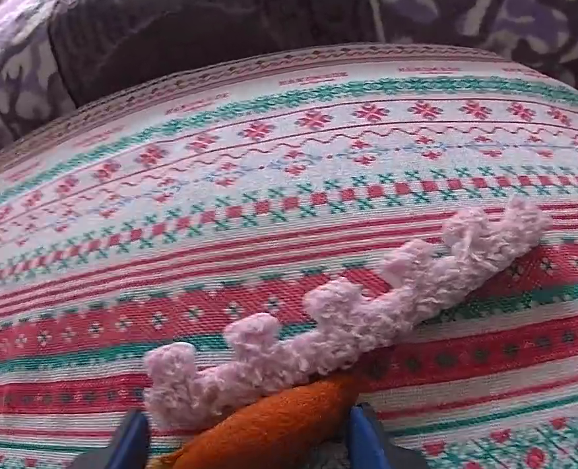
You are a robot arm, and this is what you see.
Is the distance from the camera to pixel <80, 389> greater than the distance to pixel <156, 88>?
No.
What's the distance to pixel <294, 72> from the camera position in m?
0.241
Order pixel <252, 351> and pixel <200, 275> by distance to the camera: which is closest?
pixel <252, 351>
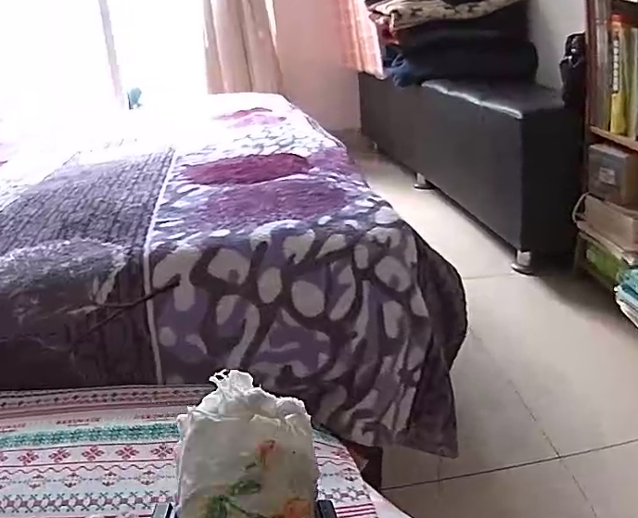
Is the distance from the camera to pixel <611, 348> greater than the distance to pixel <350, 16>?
No.
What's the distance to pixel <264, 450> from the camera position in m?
0.098
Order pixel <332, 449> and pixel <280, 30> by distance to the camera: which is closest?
pixel <332, 449>
